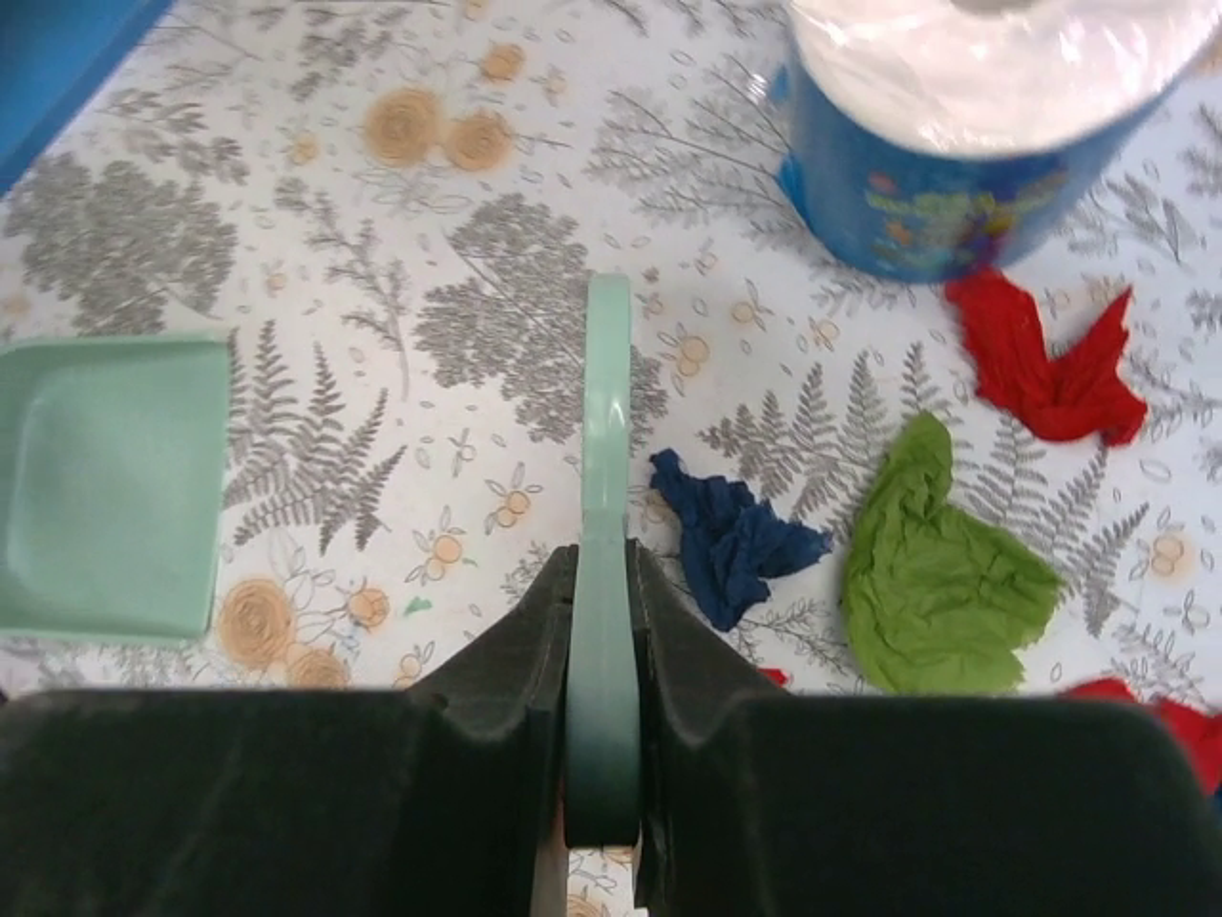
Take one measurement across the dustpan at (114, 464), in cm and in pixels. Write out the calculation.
Actual size ~ 14.8 cm
Opposite edges: (114, 339), (114, 639)
Size in pixels = 639 - 339 = 300 px
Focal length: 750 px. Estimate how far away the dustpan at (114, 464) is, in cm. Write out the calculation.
Depth = focal length * actual size / size in pixels = 750 * 14.8 / 300 = 37.0 cm
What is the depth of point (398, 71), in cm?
35.4
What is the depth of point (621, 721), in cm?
9.3
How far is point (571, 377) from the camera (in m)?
0.32
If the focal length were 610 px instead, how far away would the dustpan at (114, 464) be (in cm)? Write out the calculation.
Depth = focal length * actual size / size in pixels = 610 * 14.8 / 300 = 30.1 cm
